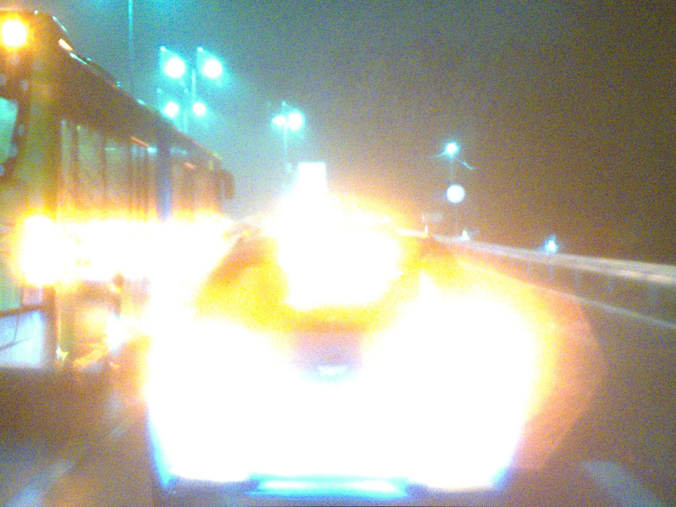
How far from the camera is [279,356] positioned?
625cm

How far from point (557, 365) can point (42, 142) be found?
7093mm

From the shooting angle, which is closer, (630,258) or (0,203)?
(0,203)

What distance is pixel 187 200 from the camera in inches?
736

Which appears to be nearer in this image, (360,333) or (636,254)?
(360,333)

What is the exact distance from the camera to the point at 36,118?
34.5 feet

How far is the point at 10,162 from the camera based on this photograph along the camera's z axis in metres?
10.5

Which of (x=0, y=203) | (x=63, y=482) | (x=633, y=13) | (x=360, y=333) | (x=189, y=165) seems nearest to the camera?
(x=360, y=333)

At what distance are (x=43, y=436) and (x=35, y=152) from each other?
203cm

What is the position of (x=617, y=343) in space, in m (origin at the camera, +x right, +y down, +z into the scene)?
(3.78, 1.21, 19.54)

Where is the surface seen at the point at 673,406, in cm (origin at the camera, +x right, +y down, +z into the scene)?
(285, 130, 1228)

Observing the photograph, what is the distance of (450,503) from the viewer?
6182mm

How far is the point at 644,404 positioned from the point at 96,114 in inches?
209

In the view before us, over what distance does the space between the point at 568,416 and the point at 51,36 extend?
16.4 ft

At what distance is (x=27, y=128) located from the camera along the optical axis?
10.5 m

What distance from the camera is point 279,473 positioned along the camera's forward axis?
20.2 ft

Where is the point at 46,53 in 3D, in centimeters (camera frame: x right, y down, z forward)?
(-212, -144, 1053)

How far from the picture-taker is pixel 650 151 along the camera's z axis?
44.8m

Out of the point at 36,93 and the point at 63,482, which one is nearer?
the point at 63,482

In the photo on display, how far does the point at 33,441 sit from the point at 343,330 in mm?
4583

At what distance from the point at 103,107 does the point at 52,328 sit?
2586 millimetres

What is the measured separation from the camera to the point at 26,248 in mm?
10529

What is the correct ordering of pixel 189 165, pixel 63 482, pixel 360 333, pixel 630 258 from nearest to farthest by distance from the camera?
1. pixel 360 333
2. pixel 63 482
3. pixel 189 165
4. pixel 630 258
